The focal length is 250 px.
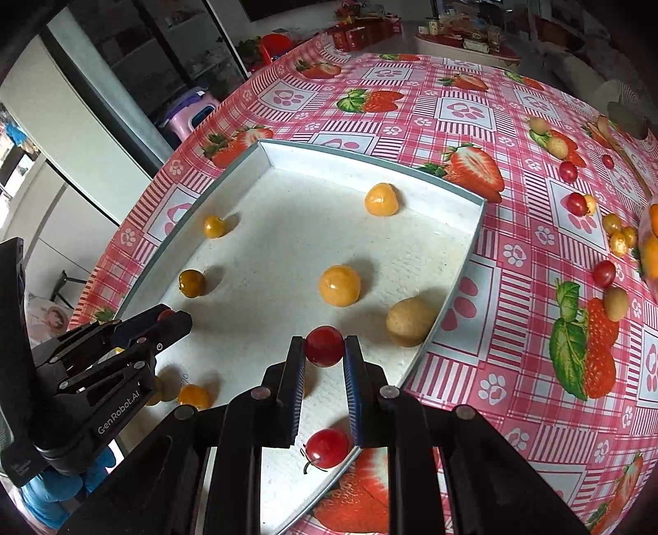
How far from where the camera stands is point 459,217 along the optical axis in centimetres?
14.9

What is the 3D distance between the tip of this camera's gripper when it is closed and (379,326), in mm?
38

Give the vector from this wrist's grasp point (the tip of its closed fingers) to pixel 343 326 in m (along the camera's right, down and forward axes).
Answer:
(0.012, -0.009, 0.022)

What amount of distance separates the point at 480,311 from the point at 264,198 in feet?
0.651

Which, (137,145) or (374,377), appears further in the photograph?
(137,145)

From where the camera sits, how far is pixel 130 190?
2.921 feet

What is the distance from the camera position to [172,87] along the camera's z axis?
3.297 feet

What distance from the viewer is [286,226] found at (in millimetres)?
197

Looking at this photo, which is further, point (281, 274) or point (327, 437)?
point (281, 274)

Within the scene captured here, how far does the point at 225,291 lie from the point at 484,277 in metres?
0.188

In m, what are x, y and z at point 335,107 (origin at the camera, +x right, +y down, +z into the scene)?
(0.018, -0.230, 0.277)

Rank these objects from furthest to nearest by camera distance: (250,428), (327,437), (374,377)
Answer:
(327,437) → (374,377) → (250,428)

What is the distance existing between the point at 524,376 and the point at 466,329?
0.052 meters

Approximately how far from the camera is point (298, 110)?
0.969 feet

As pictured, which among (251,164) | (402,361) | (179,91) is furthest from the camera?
(179,91)

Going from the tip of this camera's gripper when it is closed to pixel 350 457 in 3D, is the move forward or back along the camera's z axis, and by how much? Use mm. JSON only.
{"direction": "back", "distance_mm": 35}

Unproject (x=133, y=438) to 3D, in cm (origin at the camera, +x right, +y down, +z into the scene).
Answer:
(-16.7, 13.8, 14.3)

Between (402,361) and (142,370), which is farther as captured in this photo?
(402,361)

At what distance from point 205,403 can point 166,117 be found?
1.386 meters

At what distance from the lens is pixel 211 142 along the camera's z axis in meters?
0.257

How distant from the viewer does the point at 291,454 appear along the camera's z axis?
0.407 ft

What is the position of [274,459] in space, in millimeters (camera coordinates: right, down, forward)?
(-29, 108, 125)

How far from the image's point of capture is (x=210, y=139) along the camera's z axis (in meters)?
0.255

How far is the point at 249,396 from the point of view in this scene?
0.247 ft

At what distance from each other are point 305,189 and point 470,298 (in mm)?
158

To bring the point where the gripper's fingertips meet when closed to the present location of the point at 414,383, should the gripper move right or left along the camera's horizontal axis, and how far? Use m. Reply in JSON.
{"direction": "right", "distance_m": 0.051}

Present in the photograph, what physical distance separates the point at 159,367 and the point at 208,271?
0.094 m
